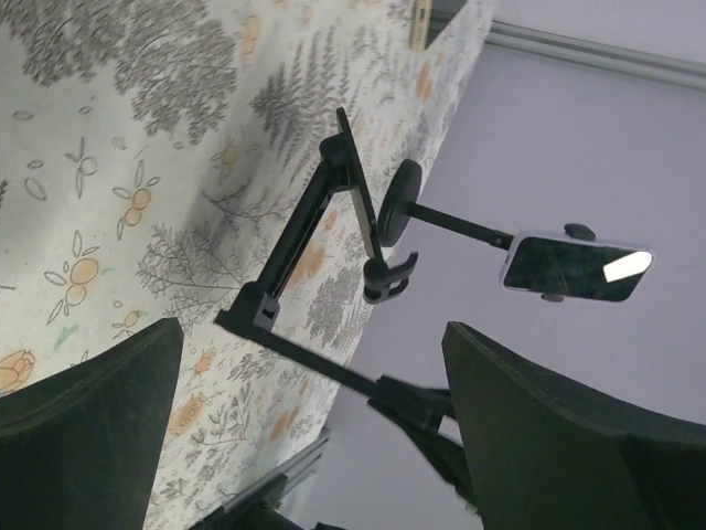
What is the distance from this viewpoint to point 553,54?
799 millimetres

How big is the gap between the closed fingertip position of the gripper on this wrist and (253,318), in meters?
0.086

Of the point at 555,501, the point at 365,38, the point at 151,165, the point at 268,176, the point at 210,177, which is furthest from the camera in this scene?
the point at 365,38

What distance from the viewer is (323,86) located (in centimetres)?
30.6

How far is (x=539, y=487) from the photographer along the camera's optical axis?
0.087 m

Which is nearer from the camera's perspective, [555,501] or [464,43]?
[555,501]

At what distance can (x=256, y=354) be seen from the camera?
0.369 m

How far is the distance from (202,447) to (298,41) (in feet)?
0.923

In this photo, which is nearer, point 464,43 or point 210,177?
point 210,177

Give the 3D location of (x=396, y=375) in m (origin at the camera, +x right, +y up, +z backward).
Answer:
(0.071, -0.186, -0.799)

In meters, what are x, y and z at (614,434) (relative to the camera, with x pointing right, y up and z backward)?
(0.036, -0.023, -0.067)

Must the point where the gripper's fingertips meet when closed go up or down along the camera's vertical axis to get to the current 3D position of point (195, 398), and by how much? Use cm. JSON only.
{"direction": "down", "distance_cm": 6.6}

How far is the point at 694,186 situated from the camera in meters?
0.740

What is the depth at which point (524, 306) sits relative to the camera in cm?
77.0

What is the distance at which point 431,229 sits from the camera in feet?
2.679

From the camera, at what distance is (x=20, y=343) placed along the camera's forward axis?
0.522ft

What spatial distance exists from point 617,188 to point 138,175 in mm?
767

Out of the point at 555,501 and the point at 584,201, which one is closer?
the point at 555,501

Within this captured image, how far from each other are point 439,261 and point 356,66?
0.504 metres

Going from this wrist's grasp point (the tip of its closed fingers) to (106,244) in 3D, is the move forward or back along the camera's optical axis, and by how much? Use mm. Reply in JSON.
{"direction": "forward", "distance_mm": 32}

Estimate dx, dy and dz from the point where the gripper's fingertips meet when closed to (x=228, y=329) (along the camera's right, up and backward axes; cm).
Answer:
(-4.7, -1.1, -7.5)

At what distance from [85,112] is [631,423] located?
0.554 ft

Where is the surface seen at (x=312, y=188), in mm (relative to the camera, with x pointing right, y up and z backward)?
(-22, 41, -253)

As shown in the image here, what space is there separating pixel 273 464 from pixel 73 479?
1.652 ft

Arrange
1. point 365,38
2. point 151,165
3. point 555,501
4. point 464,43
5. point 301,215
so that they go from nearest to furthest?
1. point 555,501
2. point 151,165
3. point 301,215
4. point 365,38
5. point 464,43

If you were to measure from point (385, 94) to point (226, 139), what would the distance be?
23.3 centimetres

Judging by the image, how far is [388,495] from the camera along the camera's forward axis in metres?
0.777
